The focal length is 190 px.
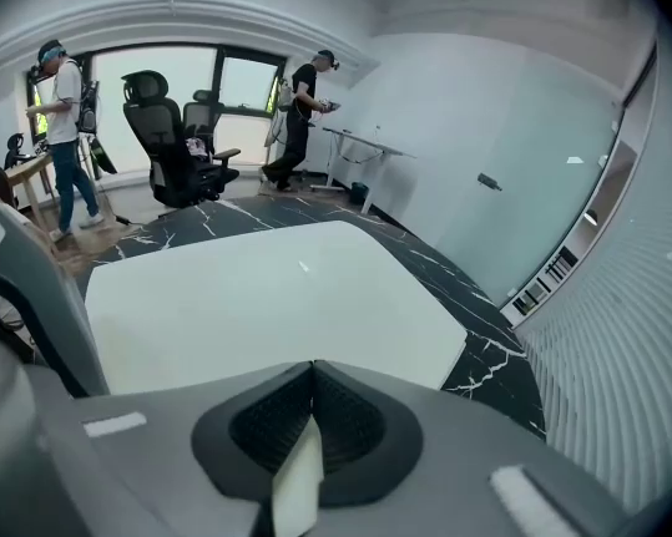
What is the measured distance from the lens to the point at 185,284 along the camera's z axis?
19.1cm

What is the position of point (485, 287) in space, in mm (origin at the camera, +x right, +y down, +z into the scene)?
(1438, 173, 1589)

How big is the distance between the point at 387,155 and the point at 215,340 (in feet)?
6.693

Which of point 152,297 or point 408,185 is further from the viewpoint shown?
point 408,185

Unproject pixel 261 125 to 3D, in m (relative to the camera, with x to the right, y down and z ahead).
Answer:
(-1.087, -2.197, 2.343)

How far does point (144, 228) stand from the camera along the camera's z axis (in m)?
0.237

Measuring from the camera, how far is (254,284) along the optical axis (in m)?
0.226

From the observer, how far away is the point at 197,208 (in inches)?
12.69

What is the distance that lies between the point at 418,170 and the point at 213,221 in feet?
7.411

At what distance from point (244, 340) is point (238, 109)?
3.188 metres

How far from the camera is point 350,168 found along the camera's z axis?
2722 mm

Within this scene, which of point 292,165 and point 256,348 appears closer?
point 256,348

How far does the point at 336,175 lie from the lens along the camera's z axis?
300.1 centimetres

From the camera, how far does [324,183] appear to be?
2.928 metres

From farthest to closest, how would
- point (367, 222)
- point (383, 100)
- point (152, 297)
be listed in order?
1. point (383, 100)
2. point (367, 222)
3. point (152, 297)

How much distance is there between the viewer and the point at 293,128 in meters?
1.743

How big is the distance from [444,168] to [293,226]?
204.0 cm

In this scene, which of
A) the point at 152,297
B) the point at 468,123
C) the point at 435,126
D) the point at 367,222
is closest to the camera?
the point at 152,297

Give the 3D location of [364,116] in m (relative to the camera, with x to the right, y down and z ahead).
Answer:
(0.450, -2.155, 2.284)

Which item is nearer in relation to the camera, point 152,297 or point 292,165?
point 152,297

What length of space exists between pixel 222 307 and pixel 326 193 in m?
2.670

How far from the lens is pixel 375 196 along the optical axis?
8.206 feet

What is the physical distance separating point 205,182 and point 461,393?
4.752ft
